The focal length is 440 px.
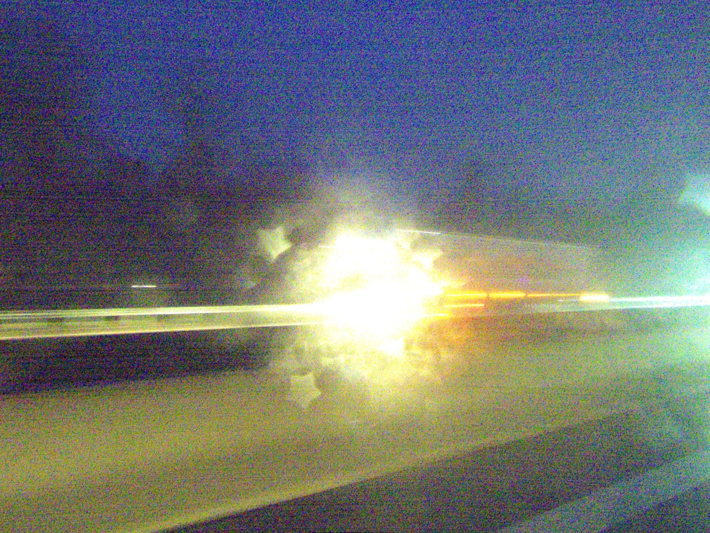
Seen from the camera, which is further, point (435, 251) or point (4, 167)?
point (4, 167)

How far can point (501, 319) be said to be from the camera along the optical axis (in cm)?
632

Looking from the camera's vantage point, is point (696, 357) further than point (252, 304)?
No

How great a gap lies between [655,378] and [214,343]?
17.4 ft

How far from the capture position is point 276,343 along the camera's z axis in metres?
4.03

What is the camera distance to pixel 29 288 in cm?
2644

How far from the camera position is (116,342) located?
3728 millimetres

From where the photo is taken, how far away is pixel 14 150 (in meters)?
22.8

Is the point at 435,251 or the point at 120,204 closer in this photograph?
the point at 435,251

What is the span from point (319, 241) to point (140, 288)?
11804 mm

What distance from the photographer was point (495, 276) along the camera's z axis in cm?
2242

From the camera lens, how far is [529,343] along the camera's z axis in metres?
4.54

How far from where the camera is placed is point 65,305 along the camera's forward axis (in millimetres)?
17814

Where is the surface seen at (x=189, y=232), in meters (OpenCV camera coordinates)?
(-13.11, -2.61, 34.65)

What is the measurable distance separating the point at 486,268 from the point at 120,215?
31.0 meters

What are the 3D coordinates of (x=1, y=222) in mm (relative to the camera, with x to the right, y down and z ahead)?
(-18981, -2269, 23437)

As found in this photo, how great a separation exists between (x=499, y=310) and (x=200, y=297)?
2171cm

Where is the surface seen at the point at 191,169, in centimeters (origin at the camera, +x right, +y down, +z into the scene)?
(-1164, -660, 3119)

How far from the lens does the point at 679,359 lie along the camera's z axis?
19.6 ft

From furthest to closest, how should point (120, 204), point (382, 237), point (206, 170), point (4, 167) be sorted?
point (120, 204), point (206, 170), point (4, 167), point (382, 237)

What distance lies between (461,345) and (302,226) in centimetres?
2527

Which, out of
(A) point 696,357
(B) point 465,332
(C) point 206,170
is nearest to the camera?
(B) point 465,332

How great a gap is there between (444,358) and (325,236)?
25627 mm
